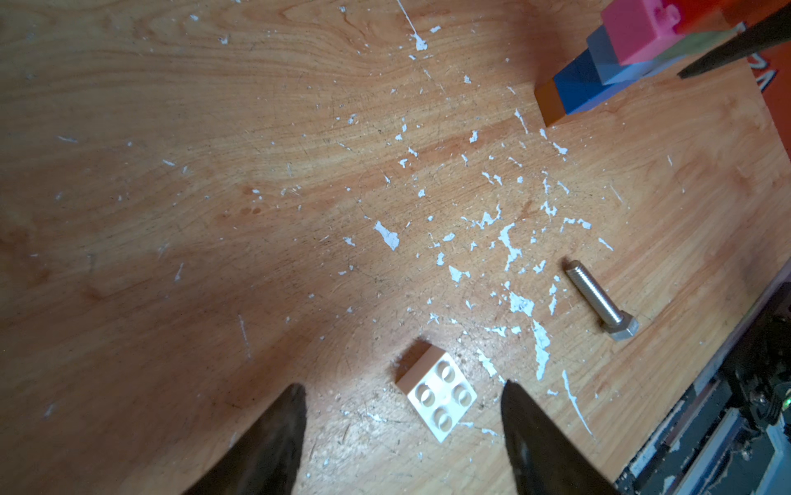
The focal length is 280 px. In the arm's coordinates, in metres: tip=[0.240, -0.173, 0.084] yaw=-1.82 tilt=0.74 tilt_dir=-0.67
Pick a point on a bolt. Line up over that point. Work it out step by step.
Bolt: at (622, 325)
Spot straight below the gripper: (358, 356)
Error right in the picture ≈ 0.201 m
Error up in the picture ≈ 0.011 m
Picture right, in the arm's axes = (cos(yaw), sin(yaw)) = (cos(-1.82), sin(-1.82)) = (-0.247, -0.969)
Picture up, in the arm's axes = (-sin(yaw), cos(yaw)) = (0.969, -0.247)
Move = error right · picture right + error up · picture up = 0.201 · (-0.247, -0.969) + 0.011 · (0.969, -0.247) = (-0.039, -0.197) m
Goal = tip + move = (0.240, -0.173) + (-0.039, -0.197) = (0.201, -0.370) m
Length of the move = √((-0.039)² + (-0.197)²) = 0.201 m
Lined up before moving (within 0.02 m)? 0.201 ≥ 0.02, so no
